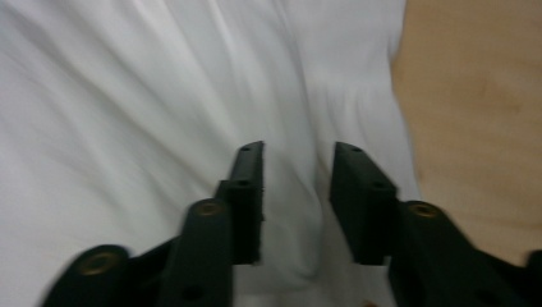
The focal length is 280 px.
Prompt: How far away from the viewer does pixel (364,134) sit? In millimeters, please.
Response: 148 mm, roughly.

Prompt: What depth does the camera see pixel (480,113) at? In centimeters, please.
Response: 15.7 cm or so.

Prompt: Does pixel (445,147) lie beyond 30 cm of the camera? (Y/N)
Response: N

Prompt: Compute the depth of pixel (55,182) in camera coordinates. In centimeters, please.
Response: About 13.6 cm.

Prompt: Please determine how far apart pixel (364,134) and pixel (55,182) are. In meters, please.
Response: Approximately 0.158 m.

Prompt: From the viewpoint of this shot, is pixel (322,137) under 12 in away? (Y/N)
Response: Y

